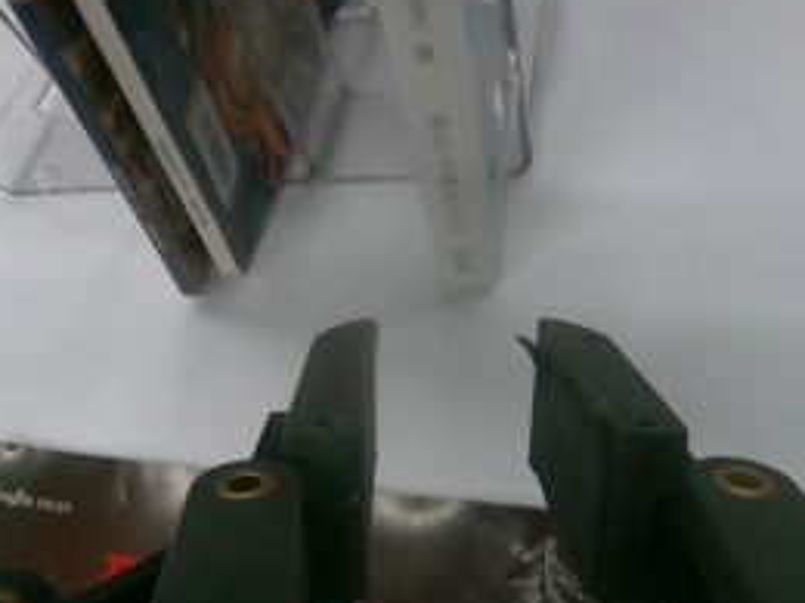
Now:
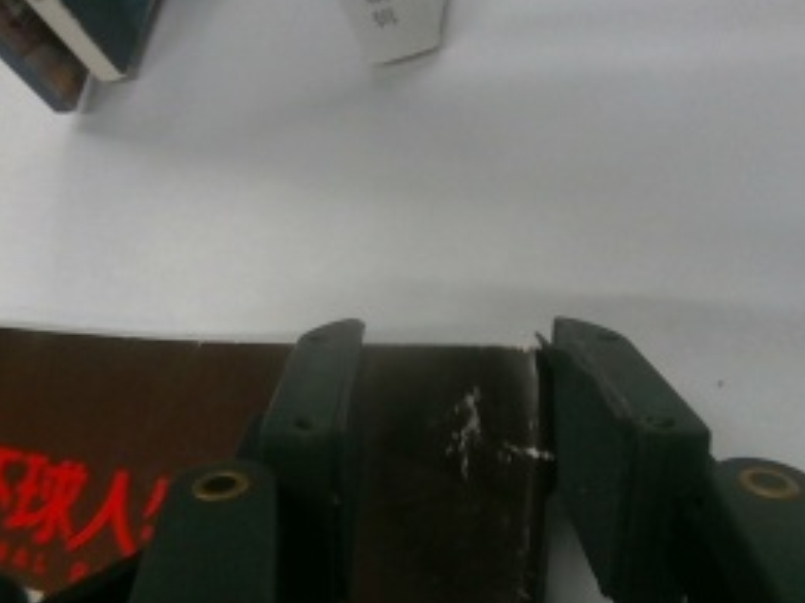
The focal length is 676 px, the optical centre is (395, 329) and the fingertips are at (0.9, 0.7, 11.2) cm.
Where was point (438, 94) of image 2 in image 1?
[493, 315]
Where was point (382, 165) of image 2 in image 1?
[453, 363]
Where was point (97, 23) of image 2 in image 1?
[232, 234]
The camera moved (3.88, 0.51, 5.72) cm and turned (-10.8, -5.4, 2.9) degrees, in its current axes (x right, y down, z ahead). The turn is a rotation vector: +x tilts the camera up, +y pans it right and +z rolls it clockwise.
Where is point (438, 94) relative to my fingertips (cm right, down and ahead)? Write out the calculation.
Match in image 1: (493, 315)
Lens distortion: small
Corrected for the turn = (493, 315) rotated by (10.8, 5.4, -2.9) degrees = (558, 177)
Shift in x = 558 − 438 = 120 px
Pixels from centre = 558 − 395 = 163 px
Depth = (focal length × move right − pixels from centre × move ahead) ÷ shift = (676 × 3.88 − 163 × 5.72) ÷ 120 = (2622.88 − 932.36) ÷ 120 = 1690.52 ÷ 120 = 14.1 cm
Right of the camera = (x − centre x) × depth ÷ focal length = (438 − 395) × 14.1 ÷ 676 = 0.9 cm
Down from the camera = (y − centre y) × depth ÷ focal length = (94 − 329) × 14.1 ÷ 676 = -4.9 cm
Offset = (right, down, depth) − fingertips = (0.9, -4.9, 14.1) − (0.9, 0.7, 11.2) = (0.0, -5.6, 2.9) cm
Between the fingers? no
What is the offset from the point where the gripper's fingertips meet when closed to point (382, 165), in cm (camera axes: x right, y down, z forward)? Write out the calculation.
Match in image 1: (453, 363)
Lens distortion: small
Corrected for the turn = (453, 363) rotated by (10.8, 5.4, -2.9) degrees = (517, 230)
Shift in x = 517 − 382 = 135 px
Pixels from centre = 517 − 395 = 122 px
Depth = (focal length × move right − pixels from centre × move ahead) ÷ shift = (676 × 3.88 − 122 × 5.72) ÷ 135 = (2622.88 − 697.84) ÷ 135 = 1925.04 ÷ 135 = 14.3 cm
Right of the camera = (x − centre x) × depth ÷ focal length = (382 − 395) × 14.3 ÷ 676 = -0.3 cm
Down from the camera = (y − centre y) × depth ÷ focal length = (165 − 329) × 14.3 ÷ 676 = -3.5 cm
Offset = (right, down, depth) − fingertips = (-0.3, -3.5, 14.3) − (0.9, 0.7, 11.2) = (-1.2, -4.2, 3.1) cm
Between the fingers? no
